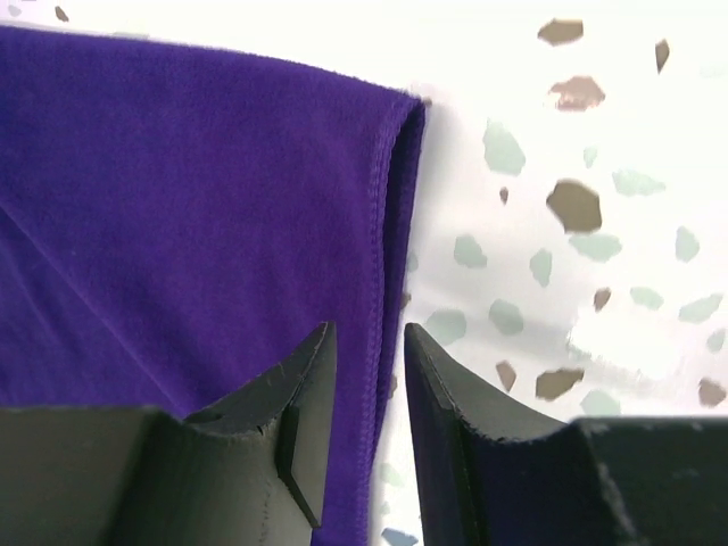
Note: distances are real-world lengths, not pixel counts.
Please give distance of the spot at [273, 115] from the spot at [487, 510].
roughly 16.5 cm
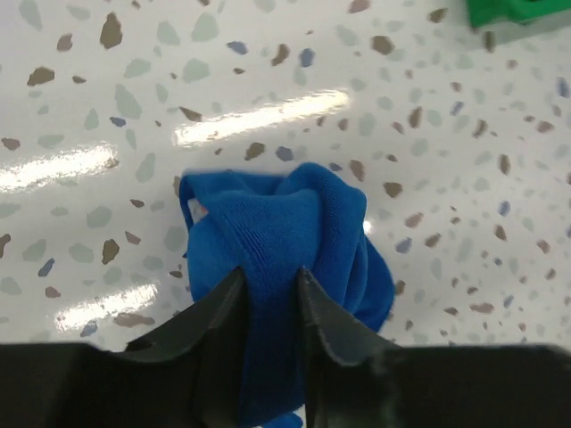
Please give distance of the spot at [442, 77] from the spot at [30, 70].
roughly 33.4 cm
